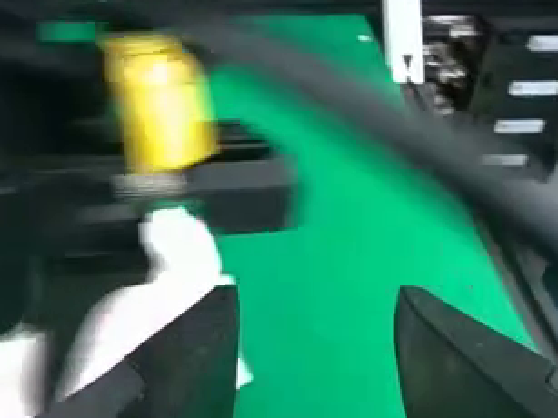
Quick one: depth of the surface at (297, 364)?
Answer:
Approx. 0.242 meters
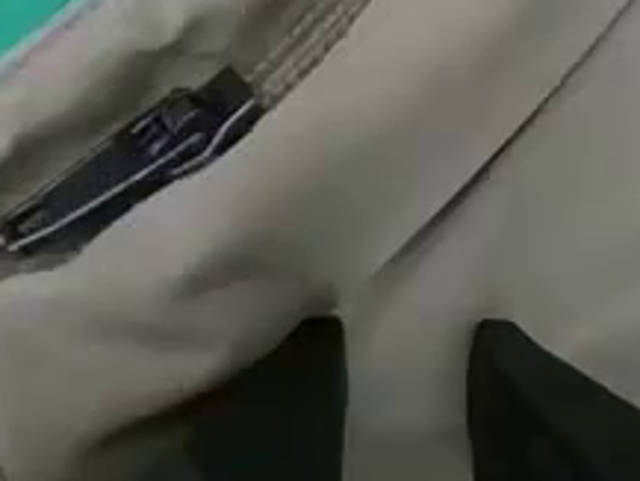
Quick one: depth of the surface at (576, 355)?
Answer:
Approx. 0.120 meters
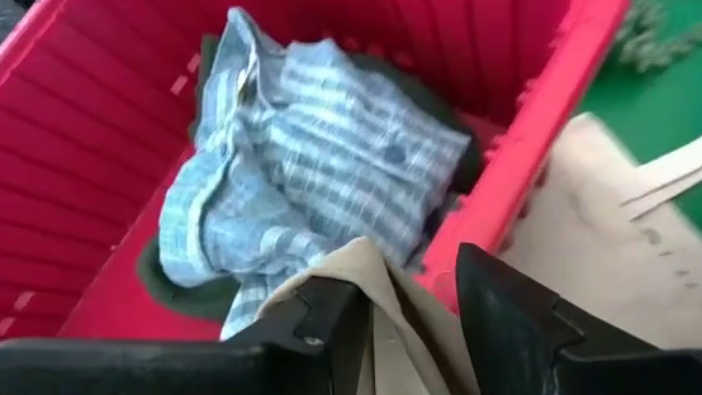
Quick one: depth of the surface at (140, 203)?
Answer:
Approx. 0.505 meters
